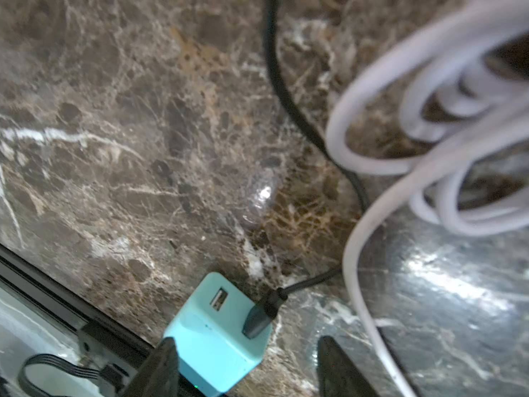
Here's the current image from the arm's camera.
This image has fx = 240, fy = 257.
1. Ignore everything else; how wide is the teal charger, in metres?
0.038 m
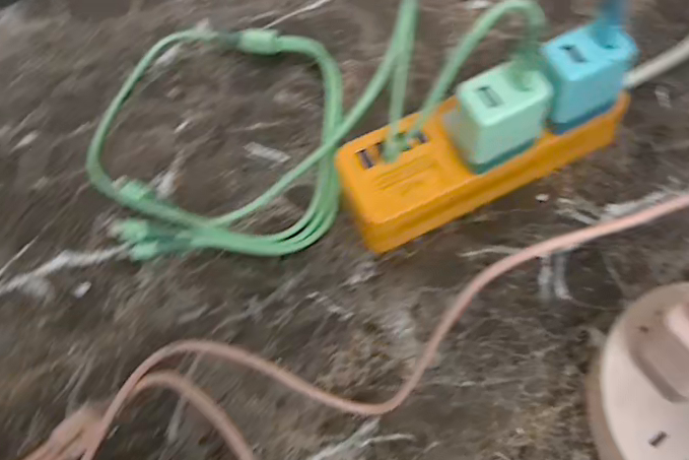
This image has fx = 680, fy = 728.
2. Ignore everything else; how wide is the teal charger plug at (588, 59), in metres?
0.043 m
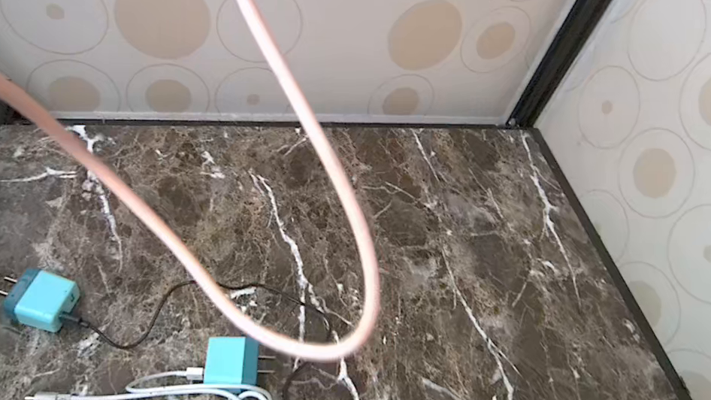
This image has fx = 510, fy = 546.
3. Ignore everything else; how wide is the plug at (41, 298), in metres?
0.053 m
